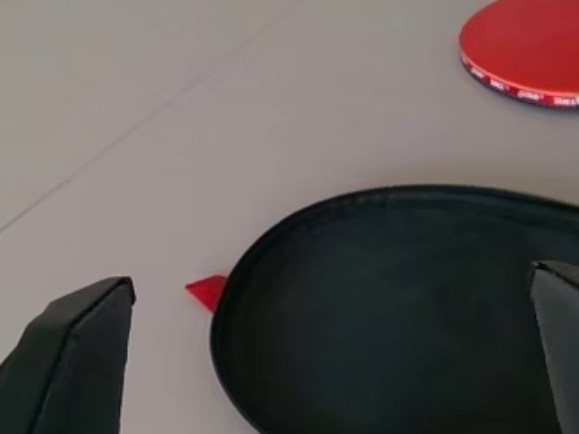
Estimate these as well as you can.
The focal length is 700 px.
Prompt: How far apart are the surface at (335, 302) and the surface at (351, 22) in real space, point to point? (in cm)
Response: 34.3 cm

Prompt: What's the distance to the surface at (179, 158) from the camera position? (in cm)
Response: Maybe 49.0 cm.

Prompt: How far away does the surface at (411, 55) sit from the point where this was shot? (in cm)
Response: 54.3 cm from the camera.

